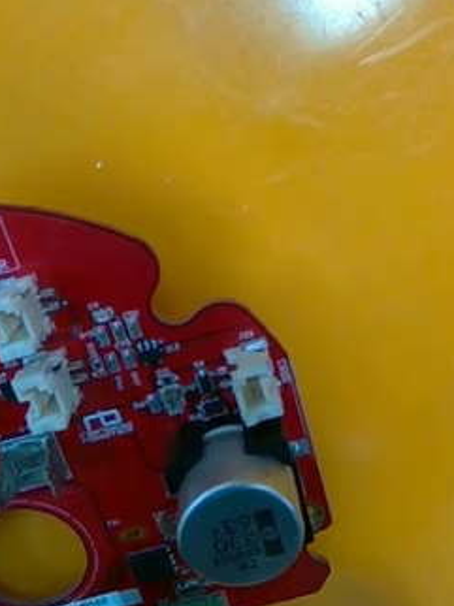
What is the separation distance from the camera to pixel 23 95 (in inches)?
4.12

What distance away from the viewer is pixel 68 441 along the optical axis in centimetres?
10.5

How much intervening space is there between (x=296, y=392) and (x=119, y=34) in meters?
0.056

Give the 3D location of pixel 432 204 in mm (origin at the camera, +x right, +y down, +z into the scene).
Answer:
(30, -15, 108)

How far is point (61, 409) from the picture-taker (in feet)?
0.316

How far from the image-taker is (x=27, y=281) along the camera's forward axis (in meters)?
0.094

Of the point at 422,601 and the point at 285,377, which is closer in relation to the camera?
the point at 285,377

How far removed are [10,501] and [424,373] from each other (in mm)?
64

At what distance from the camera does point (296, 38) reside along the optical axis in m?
0.103

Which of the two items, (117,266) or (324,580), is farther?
(324,580)

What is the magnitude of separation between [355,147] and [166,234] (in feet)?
0.099

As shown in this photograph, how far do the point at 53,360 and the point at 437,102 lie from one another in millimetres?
65

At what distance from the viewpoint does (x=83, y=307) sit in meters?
0.097

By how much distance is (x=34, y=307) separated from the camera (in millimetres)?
94

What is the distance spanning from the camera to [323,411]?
0.115 m

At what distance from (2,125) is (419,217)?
62 mm

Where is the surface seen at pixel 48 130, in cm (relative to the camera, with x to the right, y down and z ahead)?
(-2.5, -2.5, 10.6)

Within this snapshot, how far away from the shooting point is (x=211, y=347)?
0.099 m

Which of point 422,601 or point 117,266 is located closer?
point 117,266

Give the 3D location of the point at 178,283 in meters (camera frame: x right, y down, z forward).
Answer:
(-0.007, -0.003, 0.110)

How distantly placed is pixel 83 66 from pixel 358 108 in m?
0.039
